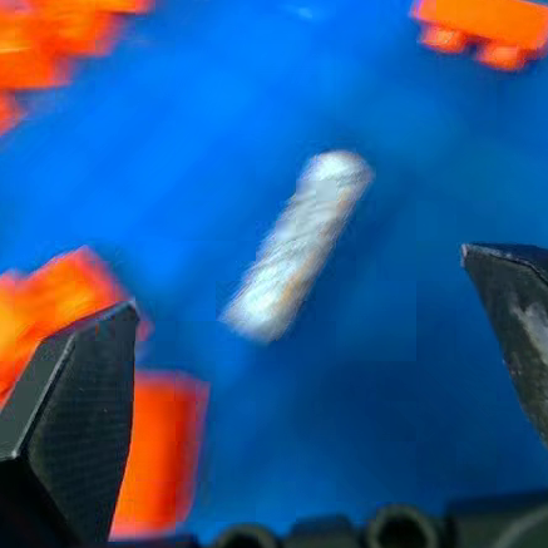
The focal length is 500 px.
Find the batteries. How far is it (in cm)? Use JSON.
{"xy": [296, 246], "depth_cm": 14.8}
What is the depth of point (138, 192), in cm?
17.3
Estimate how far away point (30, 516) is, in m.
0.07
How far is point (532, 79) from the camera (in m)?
0.16
